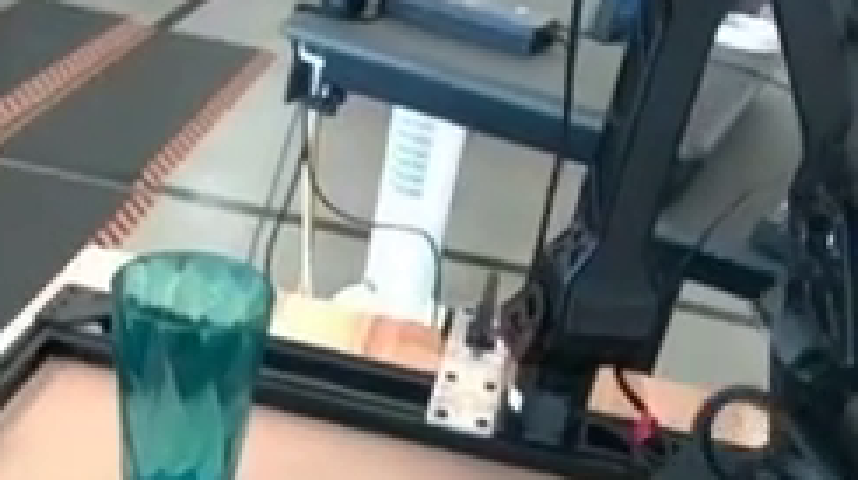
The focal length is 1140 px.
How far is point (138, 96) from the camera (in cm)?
440.7
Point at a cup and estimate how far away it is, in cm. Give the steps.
Pixel: (190, 292)
Opposite edges: (120, 397), (250, 397)
Apparent size = 250 − 120 = 130 px
Physical size ≈ 7.8 cm
Depth = focal length × physical size / apparent size = 1140 × 7.8 / 130 = 68.4 cm
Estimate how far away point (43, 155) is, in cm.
382.3
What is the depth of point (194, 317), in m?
0.683
